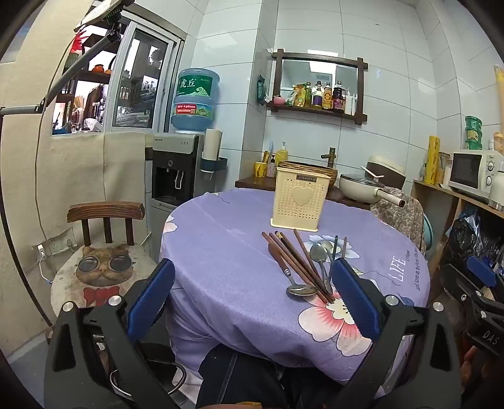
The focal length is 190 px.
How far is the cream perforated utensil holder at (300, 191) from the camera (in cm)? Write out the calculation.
Physical span ≈ 13.3 cm
Edges: (274, 196), (323, 203)
Span in the image = sqrt((323 - 274)^2 + (203 - 196)^2) = 49 px
Depth = focal length * physical span / span in the image = 190 * 13.3 / 49 = 51.6 cm
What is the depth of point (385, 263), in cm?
34.1
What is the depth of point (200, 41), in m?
1.056
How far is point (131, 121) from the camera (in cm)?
93.2
